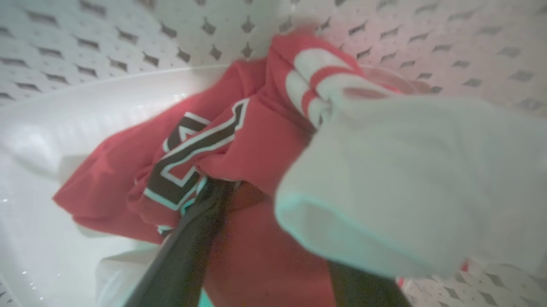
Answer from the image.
- Tell me how far into the scene pixel (501, 79) sits, measured from the camera. I need it in centimetres.
= 13.6
- Is distance camera to pixel (450, 79) smaller than 30 cm?
= Yes
- Range to pixel (413, 72)? I need it in centimetres.
= 13.0
- distance from camera to pixel (496, 73)? I need it in centimetres.
= 13.4
- I want to know how far pixel (496, 73) is from pixel (450, 79). I need it in centimetres.
= 3.6
- Pixel (501, 79) from pixel (413, 72), distance? I need it in centimetres.
= 7.0
